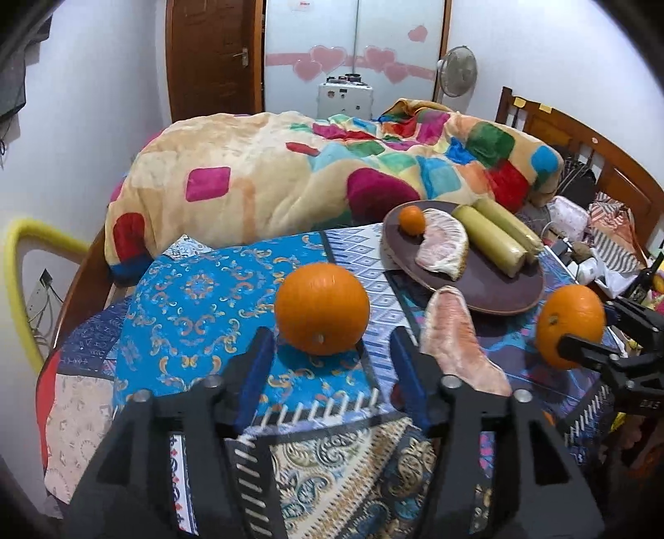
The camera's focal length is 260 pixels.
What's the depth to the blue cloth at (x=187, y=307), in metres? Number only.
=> 0.200
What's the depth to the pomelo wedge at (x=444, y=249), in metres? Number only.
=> 0.233
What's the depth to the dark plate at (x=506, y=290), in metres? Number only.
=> 0.215
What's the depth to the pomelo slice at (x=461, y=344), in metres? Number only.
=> 0.148
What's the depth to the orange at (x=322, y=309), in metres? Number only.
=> 0.140
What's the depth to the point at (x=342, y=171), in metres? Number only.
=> 0.430
